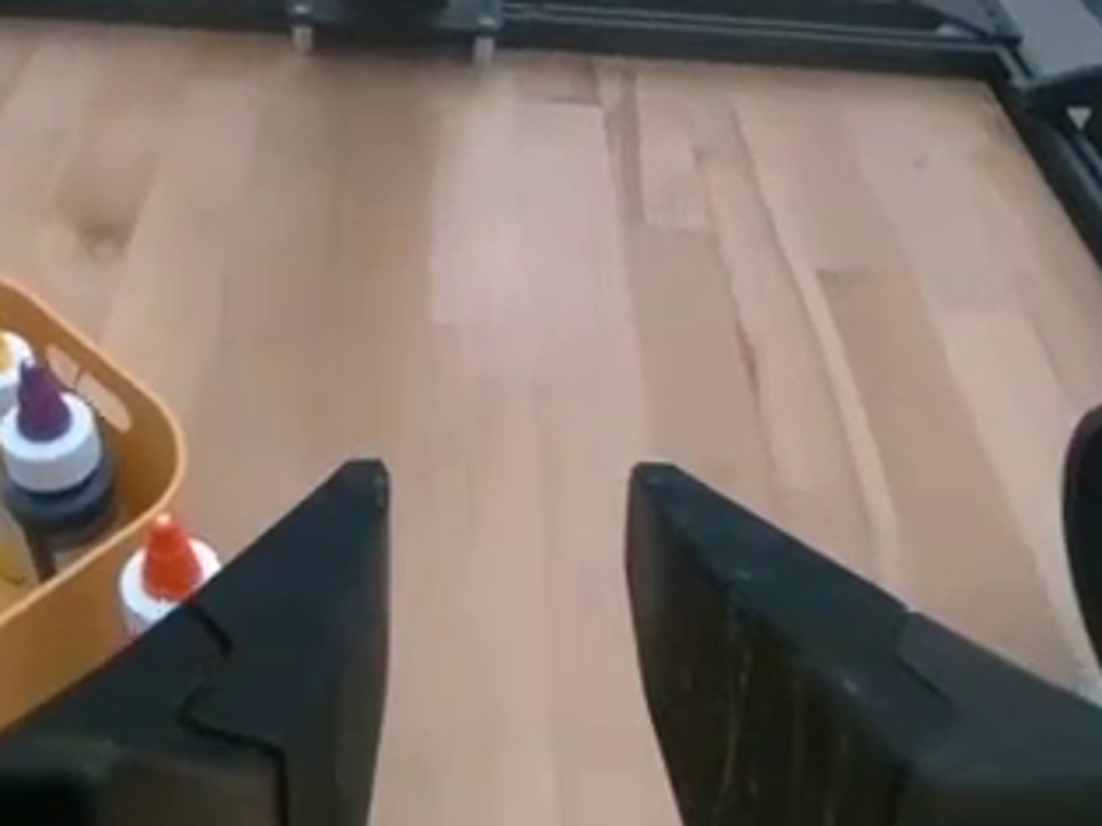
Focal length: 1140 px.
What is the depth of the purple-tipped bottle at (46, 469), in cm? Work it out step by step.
Physical size ≈ 2.9 cm
Endpoints: (5, 473), (110, 463)
Size in the image = √((110 − 5)² + (473 − 463)²) = 105 px
Distance from the camera = focal length × physical size / size in the image = 1140 × 2.9 / 105 = 31.5 cm
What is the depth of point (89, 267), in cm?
52.7
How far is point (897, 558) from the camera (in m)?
0.43
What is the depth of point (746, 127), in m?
0.64
